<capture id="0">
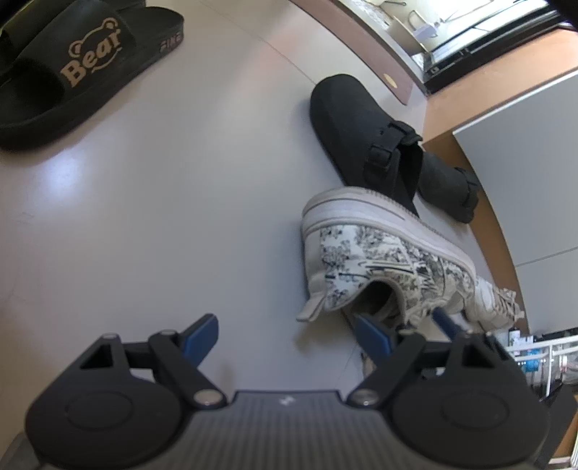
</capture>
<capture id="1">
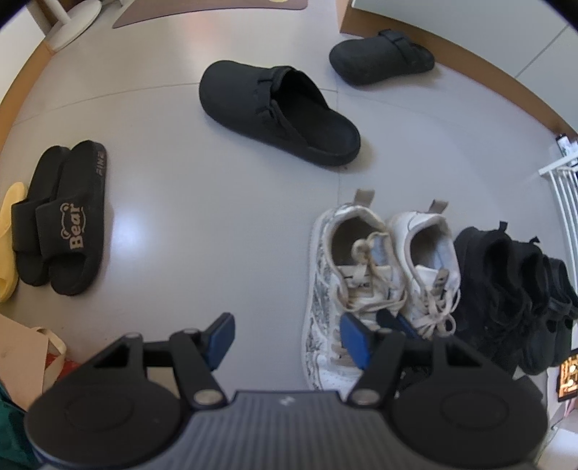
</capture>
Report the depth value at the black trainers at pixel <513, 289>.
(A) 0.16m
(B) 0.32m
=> B
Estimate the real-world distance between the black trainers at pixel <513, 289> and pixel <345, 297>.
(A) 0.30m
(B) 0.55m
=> A
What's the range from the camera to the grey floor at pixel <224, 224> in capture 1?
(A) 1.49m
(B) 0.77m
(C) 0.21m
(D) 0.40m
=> D
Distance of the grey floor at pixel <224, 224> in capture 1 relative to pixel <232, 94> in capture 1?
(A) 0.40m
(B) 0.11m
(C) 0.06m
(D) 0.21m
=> D
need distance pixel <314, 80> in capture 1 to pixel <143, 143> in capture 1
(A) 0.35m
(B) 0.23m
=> A
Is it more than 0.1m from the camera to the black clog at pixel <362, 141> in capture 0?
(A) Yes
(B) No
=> A
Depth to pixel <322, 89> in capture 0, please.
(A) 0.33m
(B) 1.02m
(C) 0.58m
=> A
